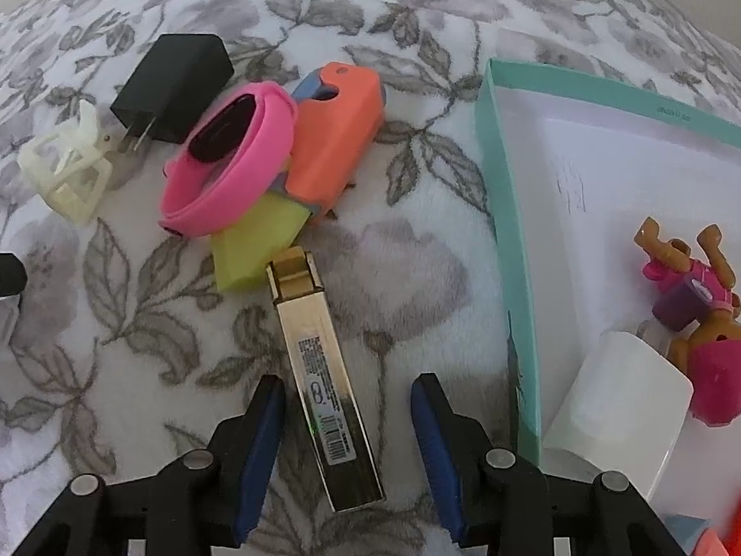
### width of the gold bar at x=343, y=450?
1.5 centimetres

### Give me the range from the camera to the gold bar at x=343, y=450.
10.0 centimetres

